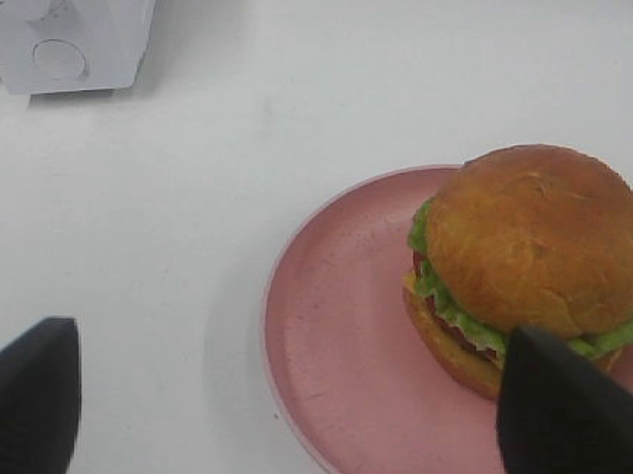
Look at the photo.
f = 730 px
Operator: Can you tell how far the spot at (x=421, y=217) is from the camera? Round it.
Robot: 35 cm.
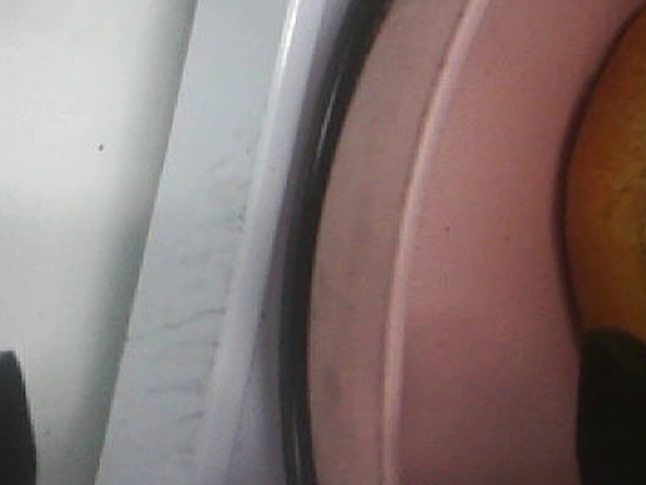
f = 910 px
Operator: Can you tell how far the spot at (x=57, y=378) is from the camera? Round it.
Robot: 18 cm.
